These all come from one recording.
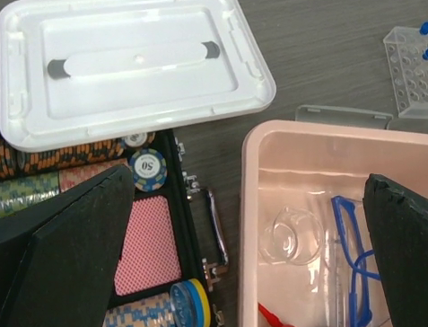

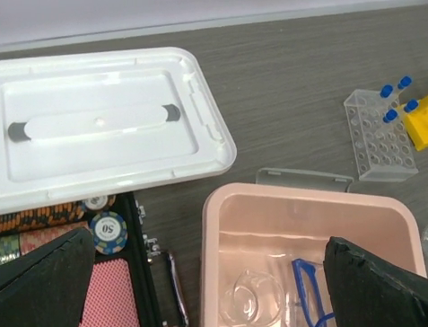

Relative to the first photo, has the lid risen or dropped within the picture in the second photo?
dropped
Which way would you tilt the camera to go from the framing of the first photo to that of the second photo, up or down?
up
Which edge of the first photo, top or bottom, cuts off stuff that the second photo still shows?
top
